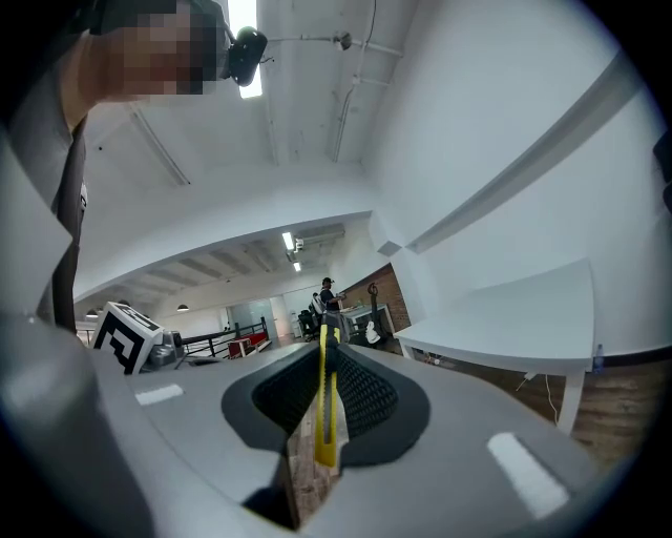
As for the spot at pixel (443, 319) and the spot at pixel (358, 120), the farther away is the spot at pixel (358, 120).
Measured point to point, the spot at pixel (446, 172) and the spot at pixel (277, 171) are 212 cm apart.
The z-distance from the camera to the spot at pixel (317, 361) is 9 cm.
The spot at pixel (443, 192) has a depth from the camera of 114 cm.
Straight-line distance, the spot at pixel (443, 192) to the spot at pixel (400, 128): 88 cm.
